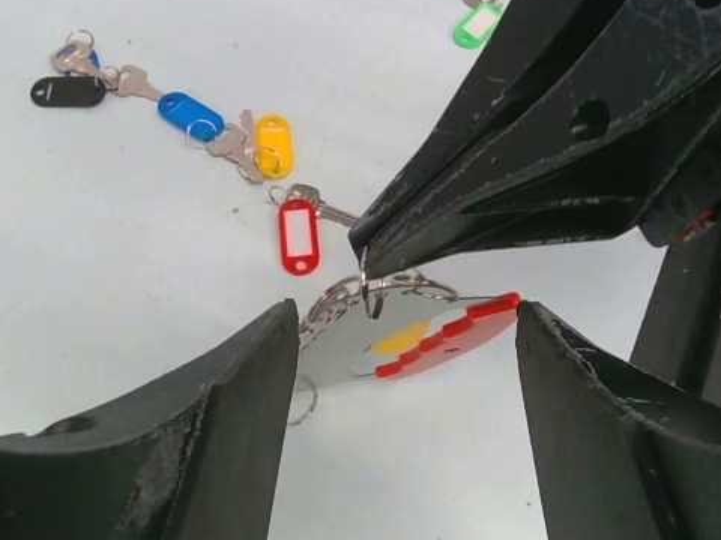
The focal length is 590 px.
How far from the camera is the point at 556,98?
0.388 ft

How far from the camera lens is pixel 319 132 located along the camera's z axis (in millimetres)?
385

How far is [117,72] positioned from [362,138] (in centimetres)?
17.1

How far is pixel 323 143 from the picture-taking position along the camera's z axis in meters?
0.38

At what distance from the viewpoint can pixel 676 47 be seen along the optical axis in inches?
3.70

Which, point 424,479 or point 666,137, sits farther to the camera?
point 424,479

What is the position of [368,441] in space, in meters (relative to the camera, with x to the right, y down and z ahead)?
(0.005, 0.089, 0.308)

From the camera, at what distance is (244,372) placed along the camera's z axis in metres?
0.10

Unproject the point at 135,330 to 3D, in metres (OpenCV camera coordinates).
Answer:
(-0.121, 0.033, 0.332)

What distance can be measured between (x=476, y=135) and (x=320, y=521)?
225mm

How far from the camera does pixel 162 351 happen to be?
0.33 metres

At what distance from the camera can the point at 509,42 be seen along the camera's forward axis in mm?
127

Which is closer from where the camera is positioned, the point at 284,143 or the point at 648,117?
the point at 648,117

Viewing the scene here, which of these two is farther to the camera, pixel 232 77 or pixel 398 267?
pixel 232 77

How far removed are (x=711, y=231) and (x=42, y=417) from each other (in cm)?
40.8

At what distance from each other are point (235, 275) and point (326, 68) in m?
0.16

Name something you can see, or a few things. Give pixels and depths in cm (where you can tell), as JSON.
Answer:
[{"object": "keyring", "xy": [443, 333]}, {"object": "red-tagged key", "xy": [298, 236], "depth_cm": 35.1}]

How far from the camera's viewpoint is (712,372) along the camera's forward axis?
321 mm
